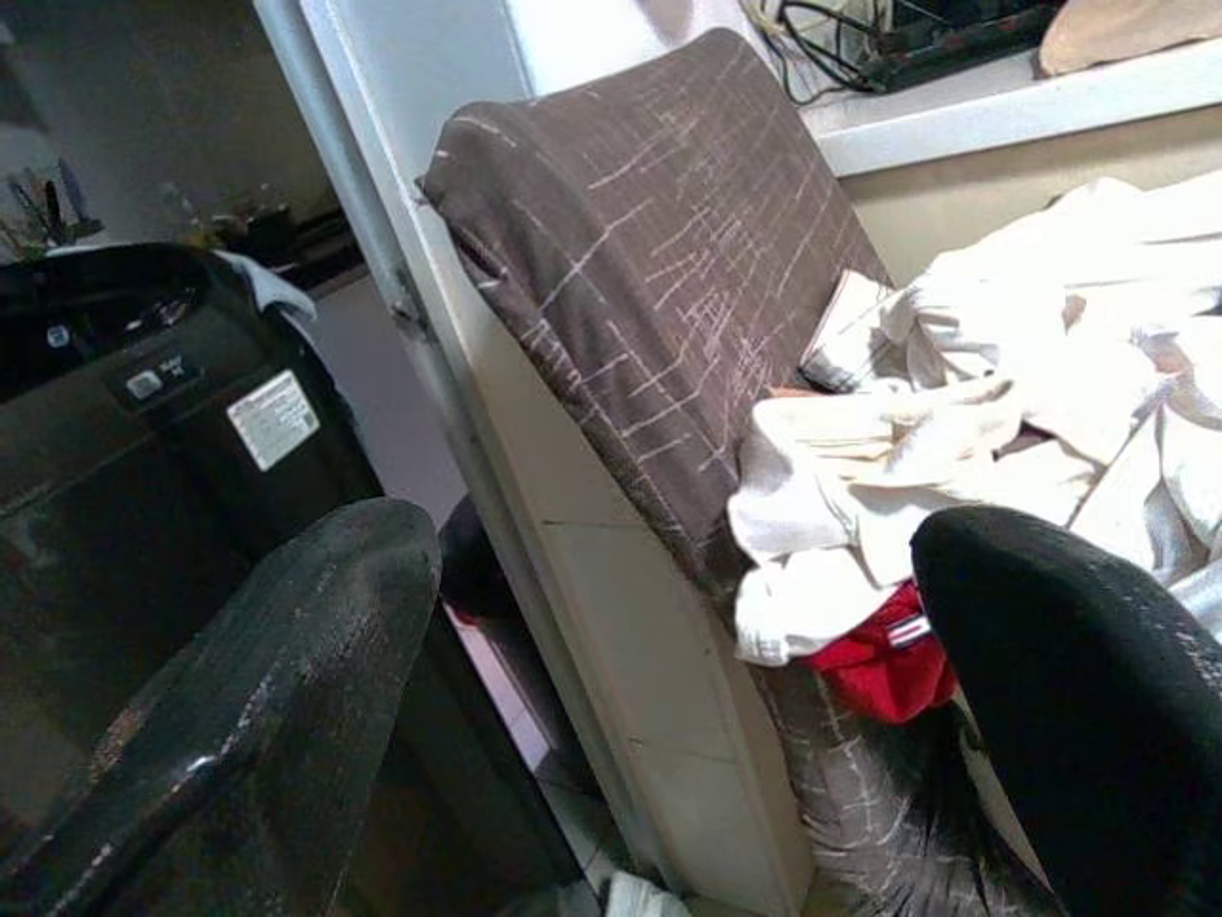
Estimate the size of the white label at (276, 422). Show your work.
True size ≈ 4.7 cm
Edge pixels: (256, 390), (293, 448)
Size in pixels = √((293 - 256)² + (448 - 390)²) = 69 px
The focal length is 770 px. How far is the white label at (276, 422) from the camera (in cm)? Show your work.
Depth = focal length · true size / size in pixels = 770 · 4.7 / 69 = 52.4 cm
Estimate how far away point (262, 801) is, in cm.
6.0
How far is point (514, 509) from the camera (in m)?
0.711
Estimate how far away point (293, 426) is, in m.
0.555
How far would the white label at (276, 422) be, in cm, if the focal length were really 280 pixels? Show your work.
Depth = focal length · true size / size in pixels = 280 · 4.7 / 69 = 19.1 cm
